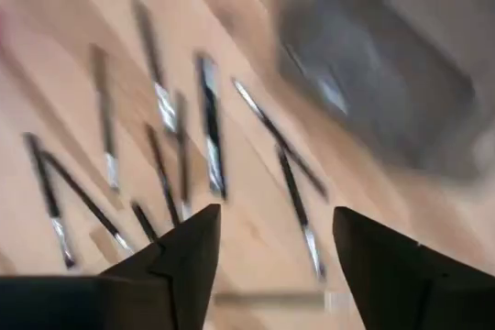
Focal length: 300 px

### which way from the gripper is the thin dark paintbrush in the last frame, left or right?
left

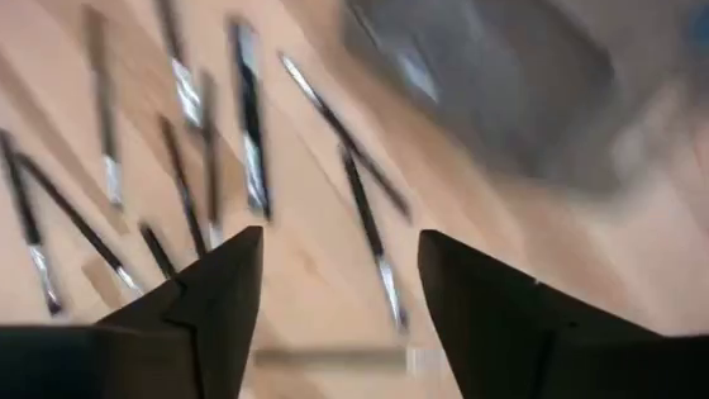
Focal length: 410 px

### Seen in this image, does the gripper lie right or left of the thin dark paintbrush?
right

